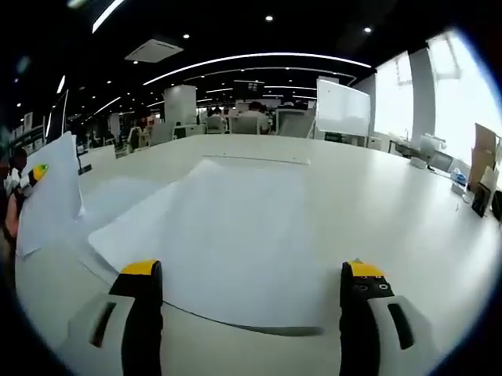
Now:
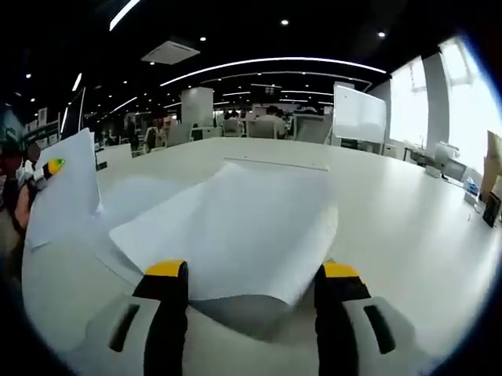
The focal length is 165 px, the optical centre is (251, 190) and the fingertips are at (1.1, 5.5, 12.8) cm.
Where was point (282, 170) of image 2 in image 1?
[262, 165]
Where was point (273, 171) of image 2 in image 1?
[252, 166]
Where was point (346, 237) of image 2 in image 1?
[329, 231]
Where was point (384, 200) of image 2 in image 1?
[369, 193]
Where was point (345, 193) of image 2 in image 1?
[328, 187]
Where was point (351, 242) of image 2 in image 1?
[334, 235]
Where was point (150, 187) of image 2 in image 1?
[133, 188]
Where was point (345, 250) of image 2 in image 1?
[328, 243]
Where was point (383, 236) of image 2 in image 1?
[367, 228]
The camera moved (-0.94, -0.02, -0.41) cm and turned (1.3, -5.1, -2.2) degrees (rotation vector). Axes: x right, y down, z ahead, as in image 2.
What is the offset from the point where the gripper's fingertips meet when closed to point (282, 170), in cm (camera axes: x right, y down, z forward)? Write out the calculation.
In image 1: (262, 165)
Lens distortion: small
Corrected for the turn = (262, 165) rotated by (-1.3, 5.1, 2.2) degrees = (278, 169)
Parallax in x = 278 - 282 = -4 px, too small to triangulate
Depth by eye: about 36.6 cm
Right of the camera = (x - centre x) * depth / focal length = (282 - 251) * 36.6 / 165 = 6.9 cm
Down from the camera = (y - centre y) * depth / focal length = (170 - 190) * 36.6 / 165 = -4.4 cm
Offset = (right, down, depth) - fingertips = (6.9, -4.4, 36.6) - (1.1, 5.5, 12.8) = (5.8, -9.9, 23.8) cm
Would the fingertips close on that exact spot? no
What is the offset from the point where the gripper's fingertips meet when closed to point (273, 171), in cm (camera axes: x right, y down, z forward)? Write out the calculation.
In image 1: (252, 166)
Lens distortion: small
Corrected for the turn = (252, 166) rotated by (-1.3, 5.1, 2.2) degrees = (268, 170)
Parallax in x = 268 - 273 = -5 px, too small to triangulate
Depth by eye: about 36.1 cm
Right of the camera = (x - centre x) * depth / focal length = (273 - 251) * 36.1 / 165 = 4.8 cm
Down from the camera = (y - centre y) * depth / focal length = (171 - 190) * 36.1 / 165 = -4.2 cm
Offset = (right, down, depth) - fingertips = (4.8, -4.2, 36.1) - (1.1, 5.5, 12.8) = (3.7, -9.7, 23.3) cm
Would the fingertips close on that exact spot? no
